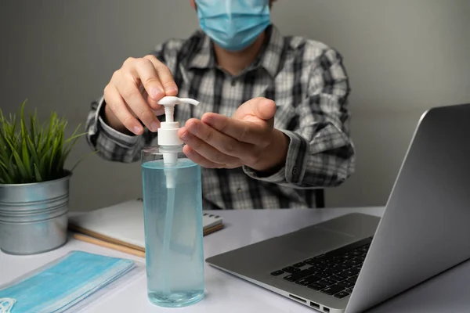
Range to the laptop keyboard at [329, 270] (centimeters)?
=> 72.8 cm
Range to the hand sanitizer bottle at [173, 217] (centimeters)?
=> 67.8 cm
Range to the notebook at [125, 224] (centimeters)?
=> 89.2 cm
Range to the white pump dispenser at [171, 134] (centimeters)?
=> 66.2 cm
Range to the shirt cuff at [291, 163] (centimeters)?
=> 88.5 cm
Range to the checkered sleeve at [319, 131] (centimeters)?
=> 105.1 cm
